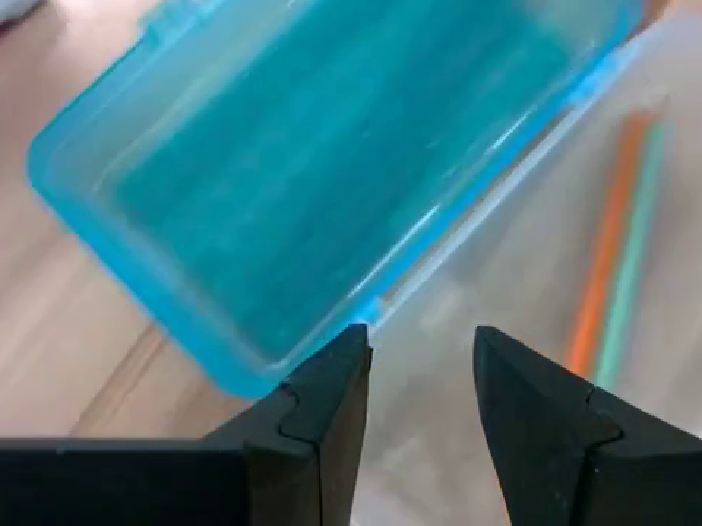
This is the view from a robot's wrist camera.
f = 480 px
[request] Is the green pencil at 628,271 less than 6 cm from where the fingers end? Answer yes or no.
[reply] no
